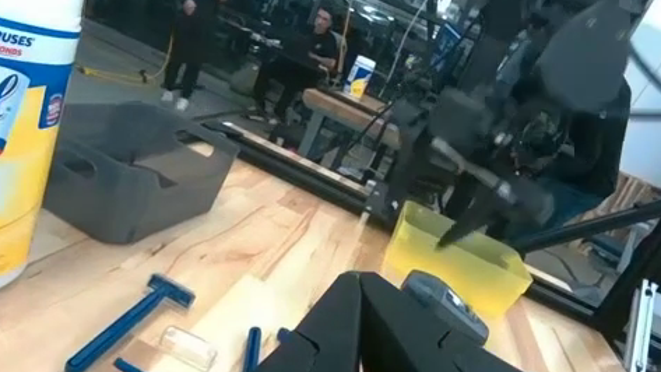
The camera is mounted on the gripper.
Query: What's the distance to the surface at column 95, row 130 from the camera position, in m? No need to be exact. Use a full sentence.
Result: From the viewpoint of this photo, the surface at column 95, row 130 is 0.48 m away.
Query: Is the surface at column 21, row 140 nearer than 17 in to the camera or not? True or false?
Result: True
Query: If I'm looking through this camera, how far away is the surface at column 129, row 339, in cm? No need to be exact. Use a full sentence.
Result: Looking through the camera, the surface at column 129, row 339 is about 30 cm away.
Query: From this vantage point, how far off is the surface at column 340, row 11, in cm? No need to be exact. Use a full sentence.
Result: In this image, the depth of the surface at column 340, row 11 is roughly 373 cm.
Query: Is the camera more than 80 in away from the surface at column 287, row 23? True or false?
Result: True
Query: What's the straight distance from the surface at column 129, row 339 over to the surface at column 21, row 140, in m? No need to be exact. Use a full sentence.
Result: From the surface at column 129, row 339 to the surface at column 21, row 140 it is 0.14 m.
